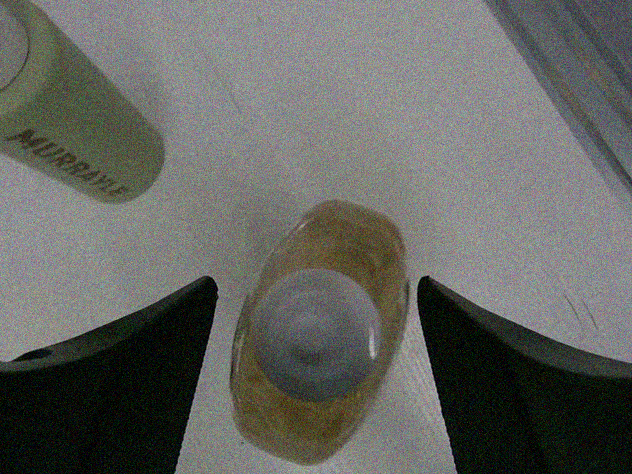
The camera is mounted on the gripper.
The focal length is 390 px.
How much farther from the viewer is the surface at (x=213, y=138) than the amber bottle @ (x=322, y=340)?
197 millimeters
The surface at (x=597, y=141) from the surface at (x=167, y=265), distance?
326 millimeters
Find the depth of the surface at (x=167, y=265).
269 millimeters
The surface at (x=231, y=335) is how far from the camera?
259 millimeters
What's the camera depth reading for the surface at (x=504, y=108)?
286 millimeters
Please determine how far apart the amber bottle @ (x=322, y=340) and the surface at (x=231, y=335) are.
185 millimeters
